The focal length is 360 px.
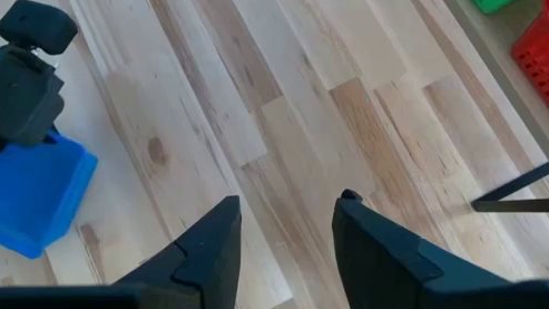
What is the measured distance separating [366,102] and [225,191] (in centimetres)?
18.3

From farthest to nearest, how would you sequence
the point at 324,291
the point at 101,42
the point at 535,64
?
the point at 101,42 > the point at 324,291 > the point at 535,64

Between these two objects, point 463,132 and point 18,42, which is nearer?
point 18,42

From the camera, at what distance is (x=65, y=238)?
381 mm

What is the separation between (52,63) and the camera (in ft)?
1.34

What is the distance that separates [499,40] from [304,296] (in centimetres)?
28.3

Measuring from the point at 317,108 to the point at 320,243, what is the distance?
0.14 metres

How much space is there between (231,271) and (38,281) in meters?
0.40

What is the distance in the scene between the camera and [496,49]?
0.25m

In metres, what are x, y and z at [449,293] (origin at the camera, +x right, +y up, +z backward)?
(0.027, -0.021, -0.057)

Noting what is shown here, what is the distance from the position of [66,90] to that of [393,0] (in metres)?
0.39

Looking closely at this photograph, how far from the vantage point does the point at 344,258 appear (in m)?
0.10

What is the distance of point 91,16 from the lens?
419 millimetres

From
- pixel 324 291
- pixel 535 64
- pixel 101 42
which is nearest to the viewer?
pixel 535 64

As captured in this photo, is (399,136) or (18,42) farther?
(399,136)

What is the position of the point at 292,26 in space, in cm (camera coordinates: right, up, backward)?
(2.0, 14.8, -41.6)

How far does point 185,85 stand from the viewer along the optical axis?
1.333 ft

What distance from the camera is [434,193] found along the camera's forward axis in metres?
0.39

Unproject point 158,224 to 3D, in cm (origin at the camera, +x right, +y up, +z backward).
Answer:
(-12.6, -7.6, -38.4)

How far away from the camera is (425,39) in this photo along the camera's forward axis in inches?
16.27

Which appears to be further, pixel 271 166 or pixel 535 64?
pixel 271 166

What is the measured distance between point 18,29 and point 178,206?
22.2cm

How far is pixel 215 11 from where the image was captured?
16.50 inches
